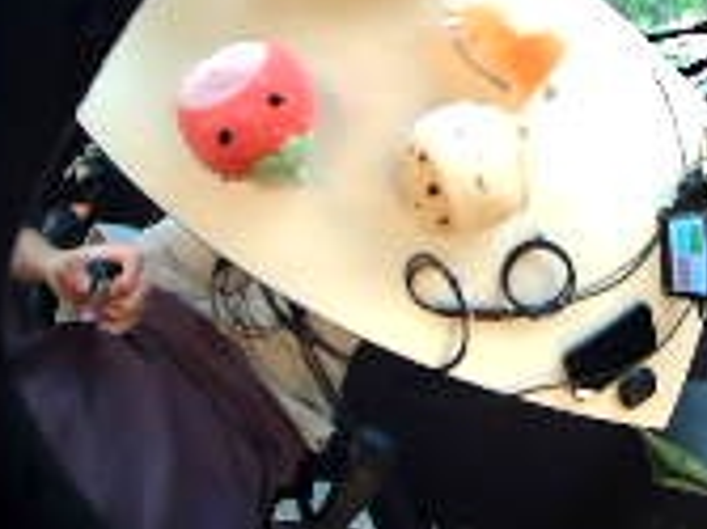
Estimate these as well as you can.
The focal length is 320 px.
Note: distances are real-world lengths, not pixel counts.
<question>How far off is the spot at pixel [527, 65] from the spot at pixel [484, 306]?</question>
<answer>About 28.7 centimeters.</answer>
<question>For this image, determine the depth of the spot at pixel [404, 251].</question>
<answer>About 32.5 centimeters.</answer>
<question>Tell me the distance between the camera and the spot at pixel [395, 209].</question>
<answer>About 32.2 centimeters.</answer>
<question>how far apart the spot at pixel [539, 247] and the spot at pixel [226, 213]</question>
<answer>About 32.4 centimeters.</answer>
<question>distance between the spot at pixel [404, 251] and the spot at pixel [395, 209]?</question>
<answer>About 4.3 centimeters.</answer>
